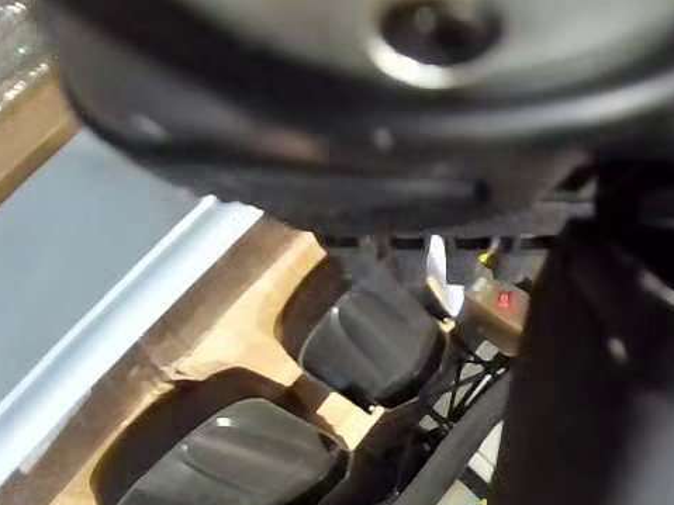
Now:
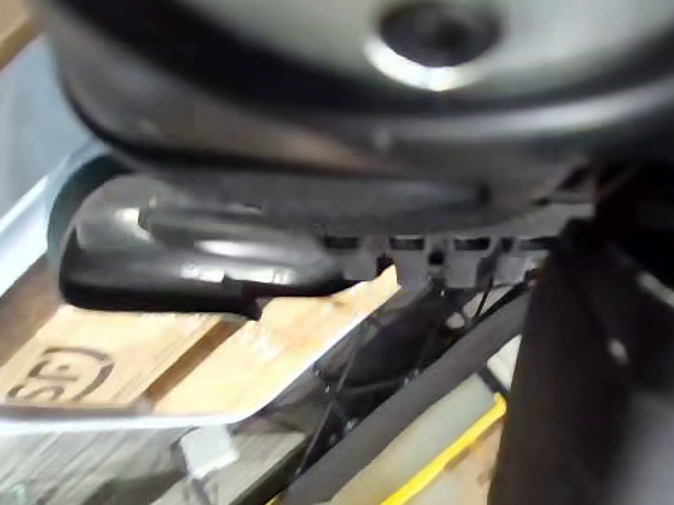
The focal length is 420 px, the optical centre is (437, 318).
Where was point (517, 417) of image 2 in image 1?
on the gripper
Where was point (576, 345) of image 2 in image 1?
on the gripper
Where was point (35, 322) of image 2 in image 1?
out of view
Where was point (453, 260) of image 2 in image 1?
on the gripper
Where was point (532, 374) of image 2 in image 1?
on the gripper
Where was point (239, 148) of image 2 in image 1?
on the gripper
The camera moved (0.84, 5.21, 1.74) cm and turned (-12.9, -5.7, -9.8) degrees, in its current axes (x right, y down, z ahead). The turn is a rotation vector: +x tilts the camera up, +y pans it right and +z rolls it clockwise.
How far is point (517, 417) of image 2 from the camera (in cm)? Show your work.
In image 1: it moves with the camera, so can't triangulate
Estimated depth ~ 6.5 cm
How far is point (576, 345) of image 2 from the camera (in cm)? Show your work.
In image 1: it moves with the camera, so can't triangulate
Estimated depth ~ 5.2 cm
